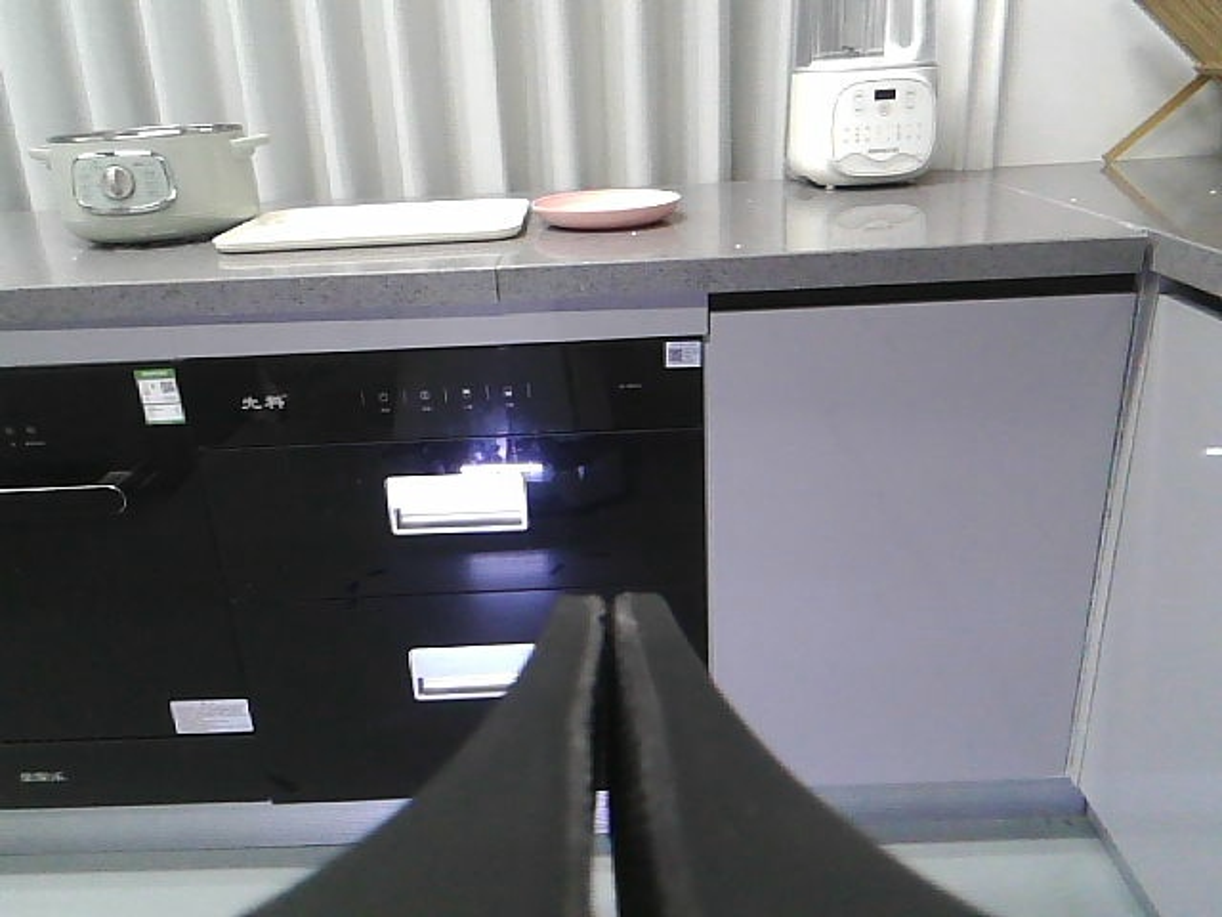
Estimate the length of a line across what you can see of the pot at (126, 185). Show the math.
True span ≈ 25.2 cm
Edge pixels: (56, 189), (254, 178)
Span in the image = √((254 − 56)² + (189 − 178)²) = 198 px
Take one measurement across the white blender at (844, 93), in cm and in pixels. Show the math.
True span ≈ 19.9 cm
Edge pixels: (789, 93), (934, 93)
Span in the image = 934 − 789 = 145 px
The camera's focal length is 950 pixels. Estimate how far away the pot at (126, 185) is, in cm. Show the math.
Depth = focal length × true span / span in the image = 950 × 25.2 / 198 = 120.9 cm
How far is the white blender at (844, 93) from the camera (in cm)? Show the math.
Depth = focal length × true span / span in the image = 950 × 19.9 / 145 = 130.4 cm
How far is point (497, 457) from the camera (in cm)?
109.9
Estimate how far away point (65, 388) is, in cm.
105.4
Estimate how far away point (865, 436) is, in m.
1.084
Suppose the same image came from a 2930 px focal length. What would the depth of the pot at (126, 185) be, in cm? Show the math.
Depth = focal length × true span / span in the image = 2930 × 25.2 / 198 = 372.9 cm
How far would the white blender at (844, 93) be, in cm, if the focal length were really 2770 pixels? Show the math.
Depth = focal length × true span / span in the image = 2770 × 19.9 / 145 = 380.2 cm
